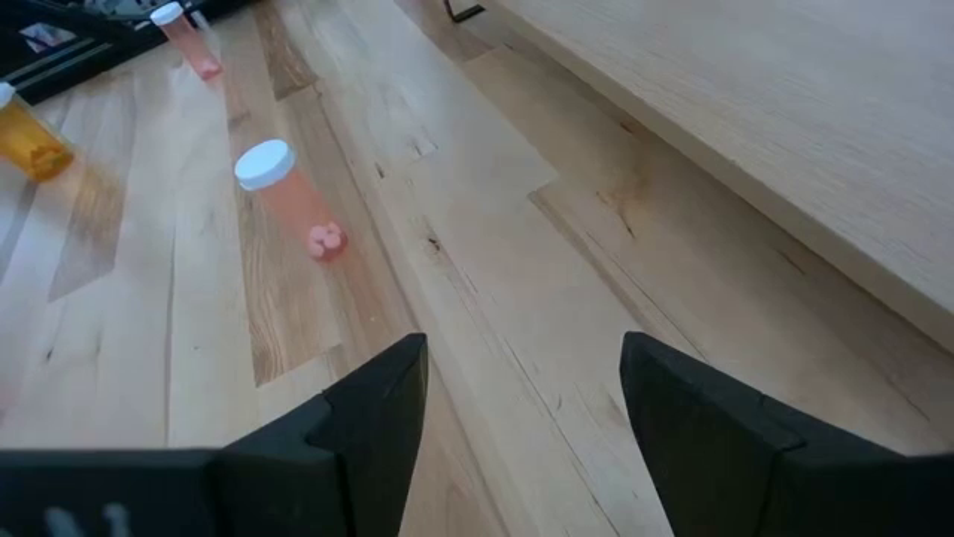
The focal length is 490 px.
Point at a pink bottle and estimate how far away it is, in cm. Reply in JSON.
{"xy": [270, 176], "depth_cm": 21.6}
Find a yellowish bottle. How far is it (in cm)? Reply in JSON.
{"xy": [35, 148], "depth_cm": 41.4}
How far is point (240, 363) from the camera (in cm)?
23.1
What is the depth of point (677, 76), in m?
0.198
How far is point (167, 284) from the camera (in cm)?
28.6
